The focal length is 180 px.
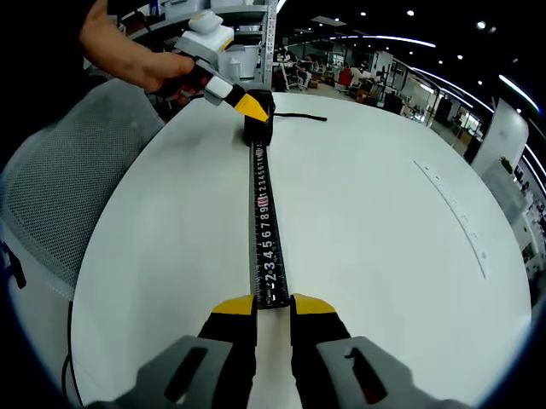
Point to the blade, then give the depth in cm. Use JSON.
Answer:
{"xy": [267, 231], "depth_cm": 15.7}

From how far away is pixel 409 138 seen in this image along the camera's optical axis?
0.411 meters

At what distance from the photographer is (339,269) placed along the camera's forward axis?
5.79 inches

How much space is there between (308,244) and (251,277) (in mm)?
60

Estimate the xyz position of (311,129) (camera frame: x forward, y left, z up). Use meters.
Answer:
(0.335, -0.072, 0.165)

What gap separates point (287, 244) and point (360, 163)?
0.196 meters

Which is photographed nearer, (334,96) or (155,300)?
(155,300)

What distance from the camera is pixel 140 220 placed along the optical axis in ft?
0.542

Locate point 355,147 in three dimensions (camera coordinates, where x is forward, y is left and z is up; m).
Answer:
(0.300, -0.147, 0.117)

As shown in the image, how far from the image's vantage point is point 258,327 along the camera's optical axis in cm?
11.2

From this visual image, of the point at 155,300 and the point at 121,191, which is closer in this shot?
the point at 155,300

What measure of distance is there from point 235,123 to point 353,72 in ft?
16.550

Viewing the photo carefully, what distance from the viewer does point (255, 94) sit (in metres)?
0.231

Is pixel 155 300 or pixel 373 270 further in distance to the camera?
pixel 373 270

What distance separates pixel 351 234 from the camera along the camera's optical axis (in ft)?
0.565

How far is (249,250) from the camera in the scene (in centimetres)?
15.5

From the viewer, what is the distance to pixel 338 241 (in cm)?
16.7

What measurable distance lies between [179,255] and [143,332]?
0.083 metres
